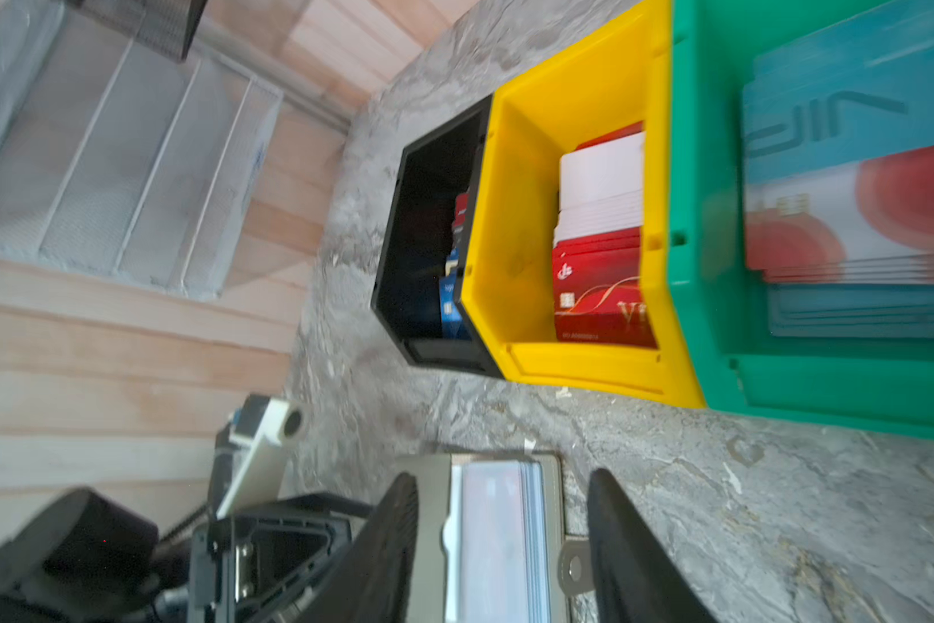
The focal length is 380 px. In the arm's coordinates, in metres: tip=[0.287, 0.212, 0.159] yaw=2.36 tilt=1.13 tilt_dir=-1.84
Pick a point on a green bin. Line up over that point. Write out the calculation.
Green bin: at (706, 174)
Spot straight below the gripper: (710, 477)
Offset right in the picture ≈ 0.046 m
Offset up in the picture ≈ 0.105 m
Picture right, in the arm's axes = (cos(yaw), sin(yaw)) = (cos(2.36), sin(2.36)) = (-0.710, 0.704)
Picture up, in the arm's axes = (-sin(yaw), cos(yaw)) = (-0.704, -0.710)
Move = offset right × picture right + offset up × picture up = 0.046 × (-0.710, 0.704) + 0.105 × (-0.704, -0.710) = (-0.107, -0.042) m
Target = tip + move = (0.287, 0.212) + (-0.107, -0.042) = (0.180, 0.170) m
Distance to move = √((-0.107)² + (-0.042)²) = 0.115 m
Lined up to begin with (within 0.02 m)? 0.115 ≥ 0.02, so no
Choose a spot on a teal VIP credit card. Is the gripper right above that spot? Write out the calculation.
Teal VIP credit card: at (897, 86)
Spot straight below the gripper: (710, 477)
Offset right in the picture ≈ 0.111 m
Offset up in the picture ≈ 0.135 m
Picture right, in the arm's axes = (cos(yaw), sin(yaw)) = (cos(2.36), sin(2.36)) = (-0.710, 0.704)
Picture up, in the arm's axes = (-sin(yaw), cos(yaw)) = (-0.704, -0.710)
Move = offset right × picture right + offset up × picture up = 0.111 × (-0.710, 0.704) + 0.135 × (-0.704, -0.710) = (-0.174, -0.018) m
Target = tip + move = (0.287, 0.212) + (-0.174, -0.018) = (0.113, 0.194) m
Distance to move = √((-0.174)² + (-0.018)²) = 0.175 m
Lined up (within 0.02 m)? 0.175 ≥ 0.02, so no
